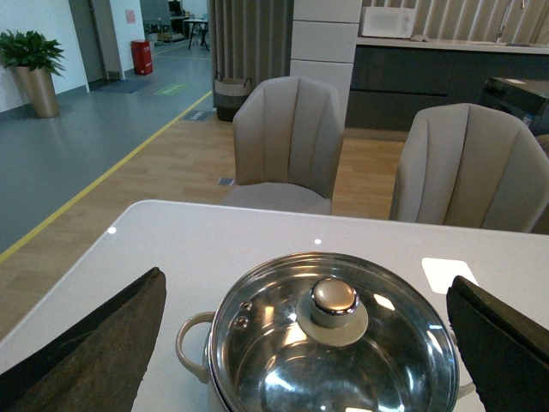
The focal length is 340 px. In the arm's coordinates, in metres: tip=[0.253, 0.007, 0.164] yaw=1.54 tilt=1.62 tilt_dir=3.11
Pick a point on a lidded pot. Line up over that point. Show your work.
Lidded pot: at (334, 343)
Where the gripper would land: below the image
Gap right in the image ≈ 0.056 m
Gap up in the image ≈ 0.150 m
Image right, in the arm's axes = (cos(yaw), sin(yaw)) = (cos(1.54), sin(1.54)) = (0.031, 1.000)
Image up, in the arm's axes = (-sin(yaw), cos(yaw)) = (-1.000, 0.031)
Move = gap right × image right + gap up × image up = 0.056 × (0.031, 1.000) + 0.150 × (-1.000, 0.031) = (-0.148, 0.061) m
Target = tip + move = (0.253, 0.007) + (-0.148, 0.061) = (0.105, 0.068) m
Distance to move = √((-0.148)² + 0.061²) = 0.160 m
Lined up before the move (within 0.02 m)? 0.160 ≥ 0.02, so no
